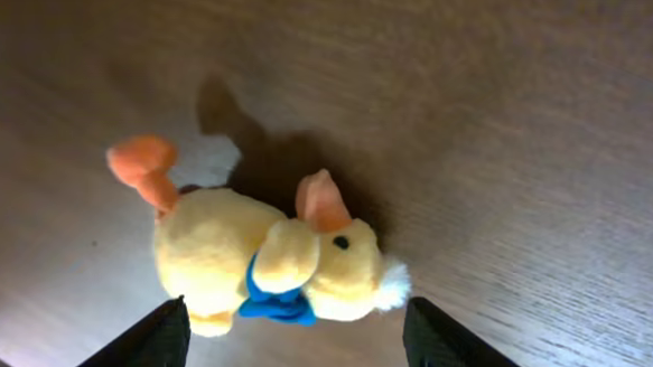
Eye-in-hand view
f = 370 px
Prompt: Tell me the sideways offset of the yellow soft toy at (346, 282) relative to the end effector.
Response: Maybe 2 centimeters right.

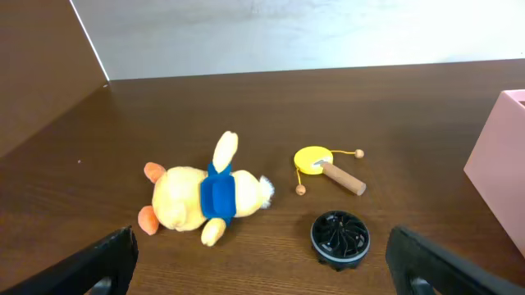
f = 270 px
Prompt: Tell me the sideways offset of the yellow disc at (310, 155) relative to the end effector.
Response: Maybe 6 centimeters right.

